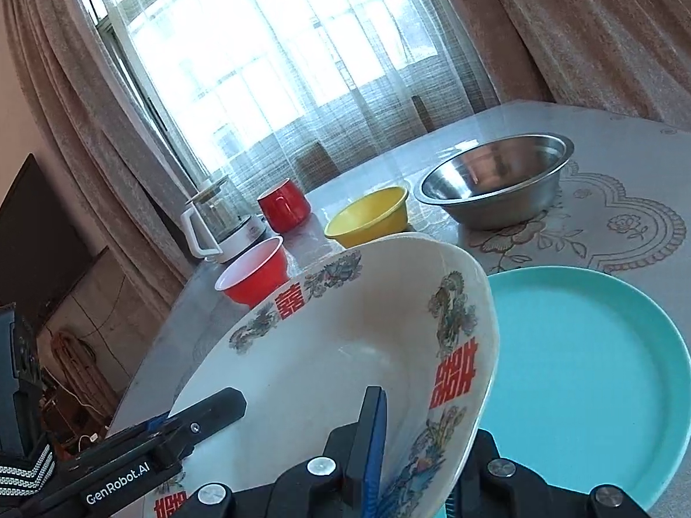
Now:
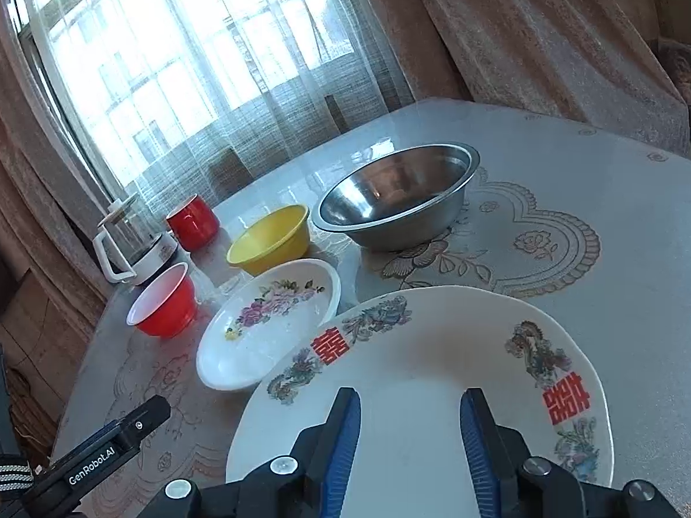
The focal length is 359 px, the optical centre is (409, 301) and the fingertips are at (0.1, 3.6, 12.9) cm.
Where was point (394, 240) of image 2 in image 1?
[493, 218]
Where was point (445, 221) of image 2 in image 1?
[541, 204]
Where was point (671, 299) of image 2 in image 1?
out of view
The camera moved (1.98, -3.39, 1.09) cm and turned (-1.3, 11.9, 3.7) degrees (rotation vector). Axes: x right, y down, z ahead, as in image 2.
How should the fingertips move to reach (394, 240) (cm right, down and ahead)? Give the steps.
Match in image 1: (493, 218)
Lens distortion: too large to triangulate
Depth by eye ≈ 32.1 cm
Right of the camera = (x - centre x) · depth / focal length = (394 - 409) · 32.1 / 359 = -1.3 cm
Down from the camera = (y - centre y) · depth / focal length = (240 - 301) · 32.1 / 359 = -5.5 cm
Offset = (right, down, depth) - fingertips = (-1.3, -5.5, 32.1) - (0.1, 3.6, 12.9) = (-1.4, -9.1, 19.2) cm
If I closed now, would that point be between the fingertips? no
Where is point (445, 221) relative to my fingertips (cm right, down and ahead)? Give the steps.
Match in image 1: (541, 204)
Lens distortion: too large to triangulate
Depth by eye ≈ 32.4 cm
Right of the camera ≈ 3.4 cm
Down from the camera ≈ -7.3 cm
Offset = (right, down, depth) - fingertips = (3.4, -7.3, 32.4) - (0.1, 3.6, 12.9) = (3.3, -10.9, 19.5) cm
If I closed now, would that point be between the fingertips? no
